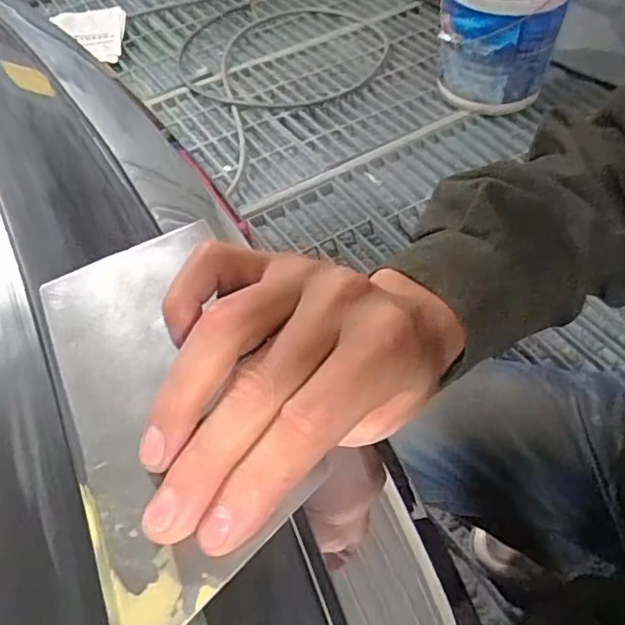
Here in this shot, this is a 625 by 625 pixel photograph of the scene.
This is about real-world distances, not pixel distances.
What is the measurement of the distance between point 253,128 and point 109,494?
1399mm

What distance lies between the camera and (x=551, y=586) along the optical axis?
2.680 feet

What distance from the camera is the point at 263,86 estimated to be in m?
1.579

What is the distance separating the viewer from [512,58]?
1352mm

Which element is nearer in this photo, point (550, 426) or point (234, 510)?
point (234, 510)

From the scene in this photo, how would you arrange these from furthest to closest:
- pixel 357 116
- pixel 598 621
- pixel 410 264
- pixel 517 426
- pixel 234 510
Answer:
pixel 357 116 > pixel 598 621 > pixel 517 426 > pixel 410 264 > pixel 234 510

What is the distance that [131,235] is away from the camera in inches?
12.45

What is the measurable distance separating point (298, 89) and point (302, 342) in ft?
4.960

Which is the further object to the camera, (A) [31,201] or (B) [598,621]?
(B) [598,621]

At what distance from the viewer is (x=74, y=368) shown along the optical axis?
0.704 feet

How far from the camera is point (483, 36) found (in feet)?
4.279

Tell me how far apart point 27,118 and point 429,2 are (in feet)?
5.594

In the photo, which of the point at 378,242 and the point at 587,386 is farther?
the point at 378,242

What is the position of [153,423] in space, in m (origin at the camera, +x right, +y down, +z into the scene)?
(-0.051, 0.035, 0.183)

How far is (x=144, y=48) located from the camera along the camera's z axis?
5.750ft

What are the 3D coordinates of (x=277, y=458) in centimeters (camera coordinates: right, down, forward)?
(-1.1, 4.4, 17.4)

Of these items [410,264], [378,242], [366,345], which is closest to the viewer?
[366,345]

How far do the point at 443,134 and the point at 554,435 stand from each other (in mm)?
1056

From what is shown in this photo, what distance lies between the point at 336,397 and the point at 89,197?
21.6 cm

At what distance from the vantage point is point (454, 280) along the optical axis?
0.279 meters

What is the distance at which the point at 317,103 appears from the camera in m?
1.503

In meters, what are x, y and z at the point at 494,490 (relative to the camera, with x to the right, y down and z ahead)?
(0.175, 0.171, 0.566)

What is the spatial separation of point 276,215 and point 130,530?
3.782ft
